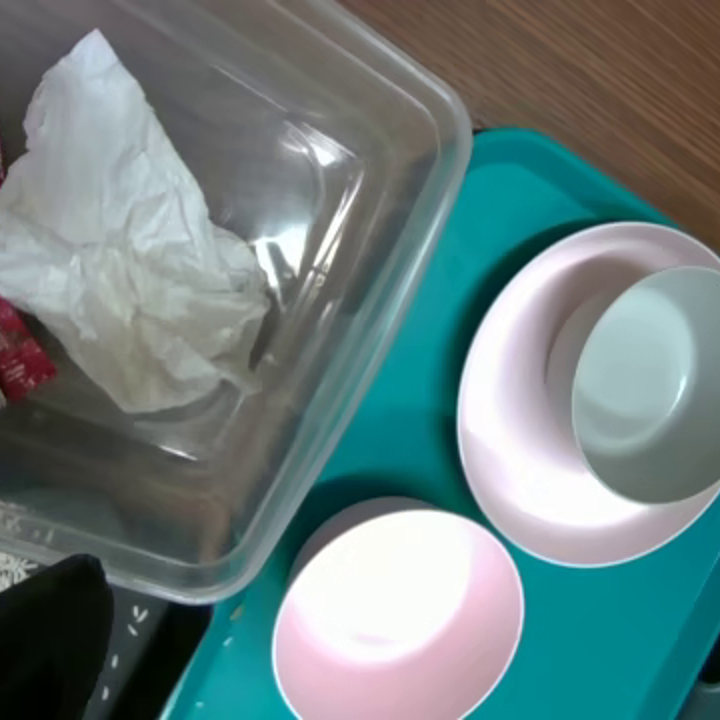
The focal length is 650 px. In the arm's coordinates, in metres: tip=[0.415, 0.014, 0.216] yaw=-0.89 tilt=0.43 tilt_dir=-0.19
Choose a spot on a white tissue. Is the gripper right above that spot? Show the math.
White tissue: at (91, 241)
Going straight down, the gripper lands at: (263, 351)
Gap right in the image: about -0.064 m
Gap up in the image: about 0.049 m
Image right, in the arm's axes = (cos(yaw), sin(yaw)) = (cos(-0.89), sin(-0.89)) = (0.629, -0.777)
Image up, in the arm's axes = (-sin(yaw), cos(yaw)) = (0.777, 0.629)
Move = gap right * image right + gap up * image up = -0.064 * (0.629, -0.777) + 0.049 * (0.777, 0.629) = (-0.002, 0.081) m
Target = tip + move = (0.415, 0.014) + (-0.002, 0.081) = (0.413, 0.095) m
Distance to move = sqrt((-0.002)^2 + 0.081^2) = 0.081 m
Lined up (within 0.02 m)? 0.081 >= 0.02, so no
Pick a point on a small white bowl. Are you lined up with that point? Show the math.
Small white bowl: at (403, 609)
Going straight down, the gripper lands at: (263, 351)
Gap right in the image: about 0.066 m
Gap up in the image: about -0.138 m
Image right, in the arm's axes = (cos(yaw), sin(yaw)) = (cos(-0.89), sin(-0.89)) = (0.629, -0.777)
Image up, in the arm's axes = (-sin(yaw), cos(yaw)) = (0.777, 0.629)
Move = gap right * image right + gap up * image up = 0.066 * (0.629, -0.777) + (-0.138) * (0.777, 0.629) = (-0.066, -0.138) m
Target = tip + move = (0.415, 0.014) + (-0.066, -0.138) = (0.349, -0.124) m
Distance to move = sqrt((-0.066)^2 + (-0.138)^2) = 0.153 m
Lined up (within 0.02 m)? 0.153 >= 0.02, so no
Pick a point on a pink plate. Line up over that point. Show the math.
Pink plate: at (553, 509)
Going straight down, the gripper lands at: (263, 351)
Gap right in the image: about 0.153 m
Gap up in the image: about -0.094 m
Image right, in the arm's axes = (cos(yaw), sin(yaw)) = (cos(-0.89), sin(-0.89)) = (0.629, -0.777)
Image up, in the arm's axes = (-sin(yaw), cos(yaw)) = (0.777, 0.629)
Move = gap right * image right + gap up * image up = 0.153 * (0.629, -0.777) + (-0.094) * (0.777, 0.629) = (0.023, -0.178) m
Target = tip + move = (0.415, 0.014) + (0.023, -0.178) = (0.438, -0.164) m
Distance to move = sqrt(0.023^2 + (-0.178)^2) = 0.179 m
Lined up before moving (within 0.02 m)? 0.179 >= 0.02, so no
